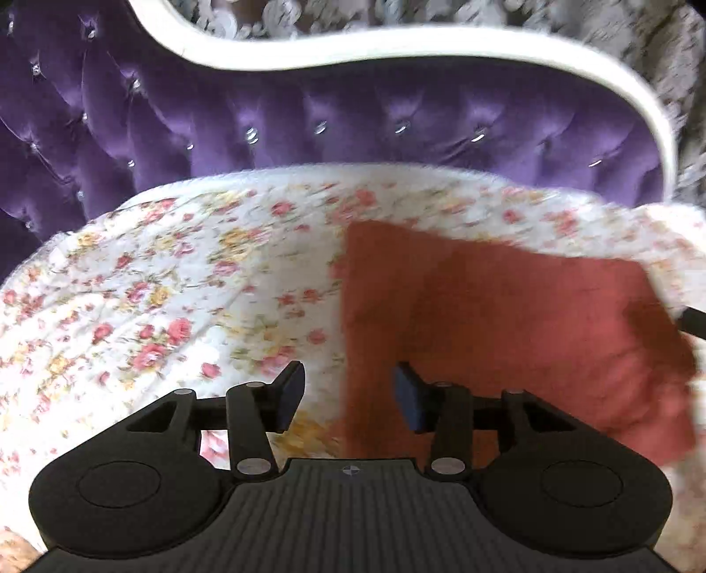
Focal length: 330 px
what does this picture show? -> it shows a black gripper in front of a bed with a floral sheet, a rust-colored cloth on top and a purple headboard behind.
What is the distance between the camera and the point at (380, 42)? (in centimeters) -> 30.8
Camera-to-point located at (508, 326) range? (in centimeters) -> 21.2
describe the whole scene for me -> a bed with a white floral sheet sits against a purple tufted headboard with a white frame and shiny buttons. a reddish-brown piece of fabric is spread out on the sheet, and a black two-fingered gripper is in the foreground. behind the headboard there's some silvery patterned fabric.
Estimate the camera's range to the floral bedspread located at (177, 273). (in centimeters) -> 28.5
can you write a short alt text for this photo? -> a black gripper reaches toward a reddish-brown cloth lying on a flowery bed.
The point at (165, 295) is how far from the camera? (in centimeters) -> 26.8
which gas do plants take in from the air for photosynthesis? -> carbon dioxide
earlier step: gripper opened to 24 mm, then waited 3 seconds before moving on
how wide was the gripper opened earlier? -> 24 mm
